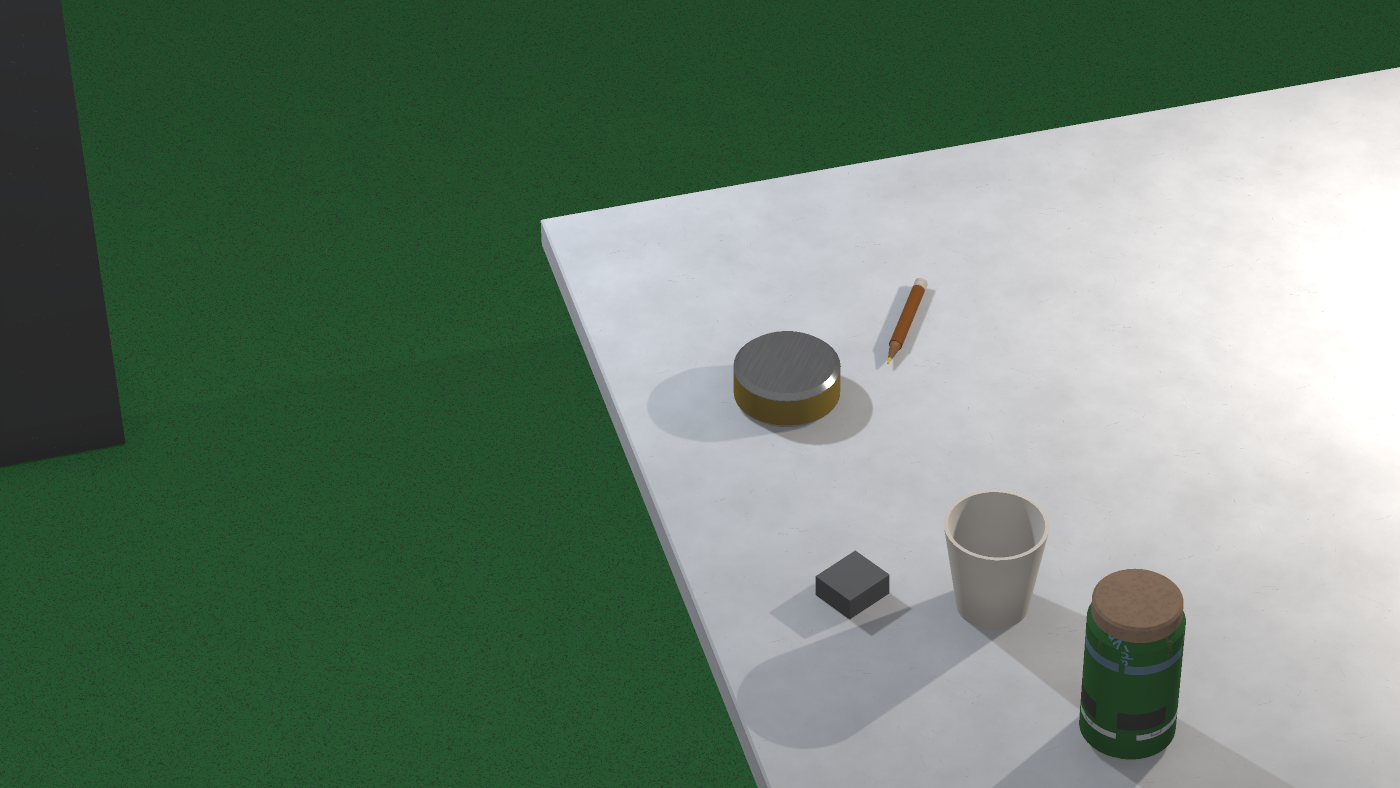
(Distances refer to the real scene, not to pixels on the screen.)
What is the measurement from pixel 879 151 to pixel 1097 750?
183.0 cm

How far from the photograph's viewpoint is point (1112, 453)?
298.7 centimetres

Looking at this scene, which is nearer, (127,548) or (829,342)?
(829,342)

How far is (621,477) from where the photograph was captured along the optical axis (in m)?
4.05

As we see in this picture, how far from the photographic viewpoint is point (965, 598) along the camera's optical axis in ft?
9.27

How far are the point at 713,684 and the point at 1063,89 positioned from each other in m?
1.09

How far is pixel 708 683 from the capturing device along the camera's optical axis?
380.8 centimetres

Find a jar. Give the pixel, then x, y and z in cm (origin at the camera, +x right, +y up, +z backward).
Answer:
(1132,664), at (30.2, -18.9, -266.5)

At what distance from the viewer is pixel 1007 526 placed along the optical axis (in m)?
2.85

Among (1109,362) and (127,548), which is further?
(127,548)

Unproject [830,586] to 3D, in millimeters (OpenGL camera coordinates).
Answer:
(97, -144, -2847)

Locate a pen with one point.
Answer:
(906, 317)

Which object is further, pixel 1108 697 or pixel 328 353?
pixel 328 353

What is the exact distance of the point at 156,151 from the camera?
4499mm

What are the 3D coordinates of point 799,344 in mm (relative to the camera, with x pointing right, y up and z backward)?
(79, 39, -3039)

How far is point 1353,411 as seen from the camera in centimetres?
302.2

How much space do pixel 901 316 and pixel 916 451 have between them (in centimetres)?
15.6

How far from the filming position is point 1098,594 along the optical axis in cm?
267.4

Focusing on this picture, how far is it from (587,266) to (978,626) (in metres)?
0.53
